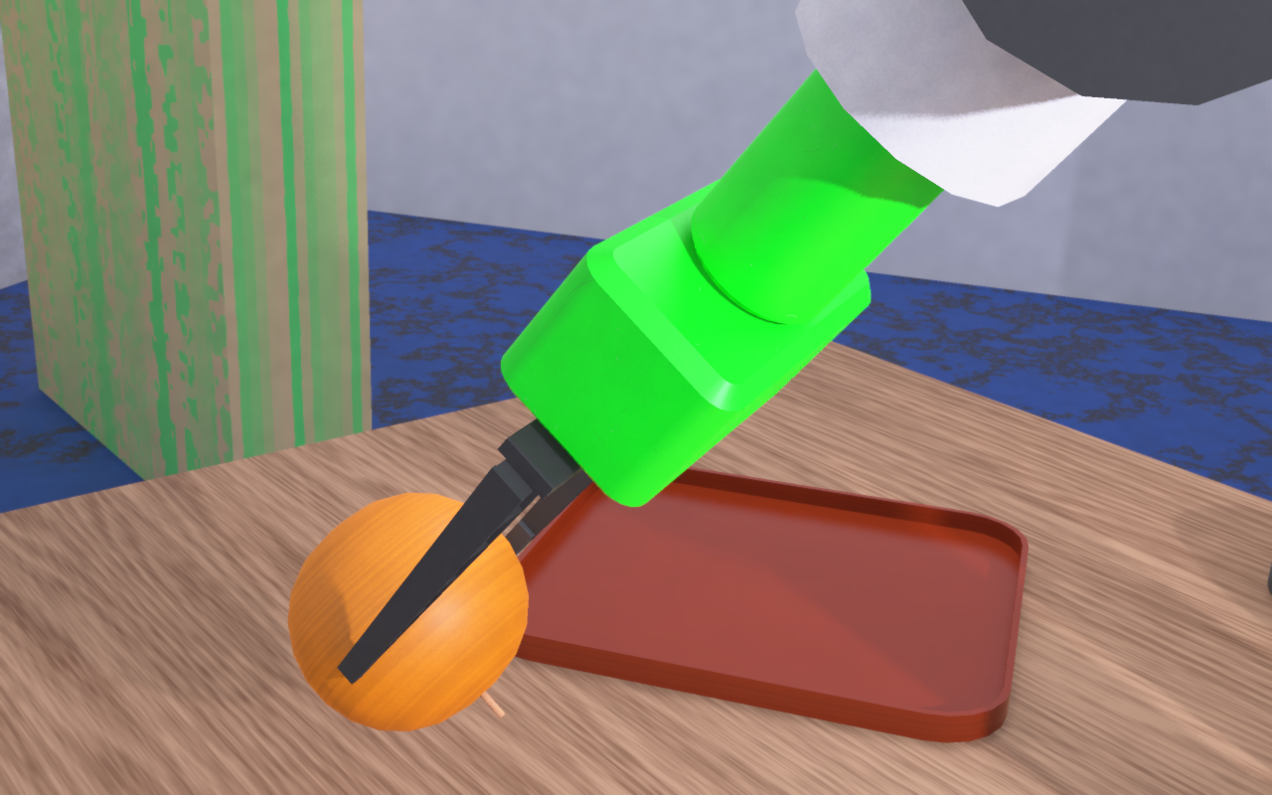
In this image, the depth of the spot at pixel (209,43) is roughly 1.83 metres.
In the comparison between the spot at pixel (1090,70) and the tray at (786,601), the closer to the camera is the spot at pixel (1090,70).
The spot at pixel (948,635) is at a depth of 0.66 metres.
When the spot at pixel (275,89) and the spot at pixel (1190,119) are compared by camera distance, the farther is the spot at pixel (1190,119).
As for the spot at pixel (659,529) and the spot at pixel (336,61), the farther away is the spot at pixel (336,61).
